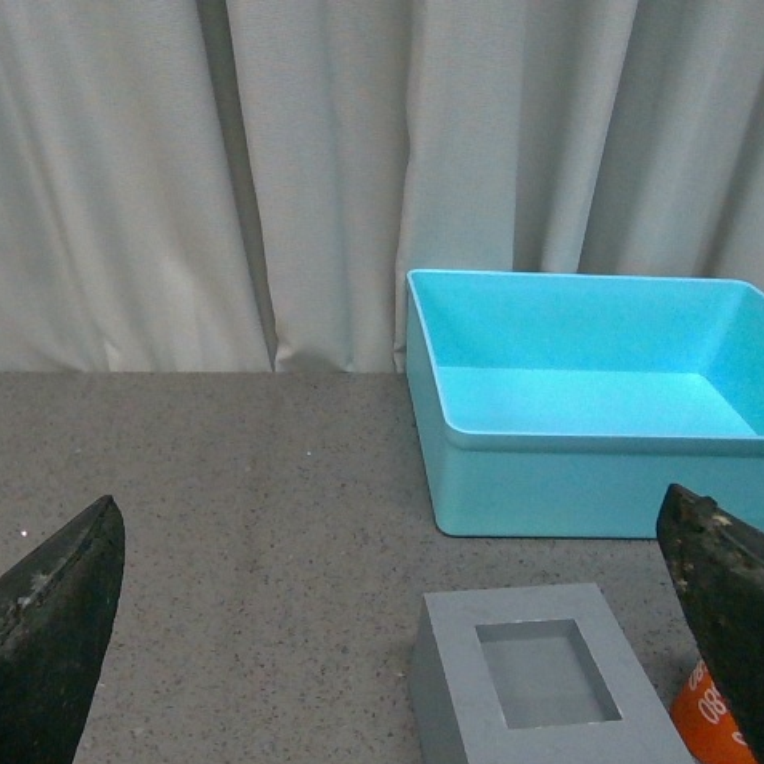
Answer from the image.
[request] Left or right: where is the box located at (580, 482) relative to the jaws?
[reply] Right for the box located at (580, 482).
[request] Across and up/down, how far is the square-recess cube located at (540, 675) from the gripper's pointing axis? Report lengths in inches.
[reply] You'd move 3.6 in to the right and 7.6 in down.
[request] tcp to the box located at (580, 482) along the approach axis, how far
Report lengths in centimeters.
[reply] About 24.5 cm, forward only.
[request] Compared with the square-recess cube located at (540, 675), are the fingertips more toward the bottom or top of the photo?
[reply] The fingertips are nearer the top of the photo than the square-recess cube located at (540, 675).
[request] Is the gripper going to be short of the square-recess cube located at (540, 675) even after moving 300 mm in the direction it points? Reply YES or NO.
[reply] NO
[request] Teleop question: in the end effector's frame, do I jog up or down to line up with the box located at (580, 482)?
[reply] In the gripper frame, the vertical direction toward the box located at (580, 482) is down.
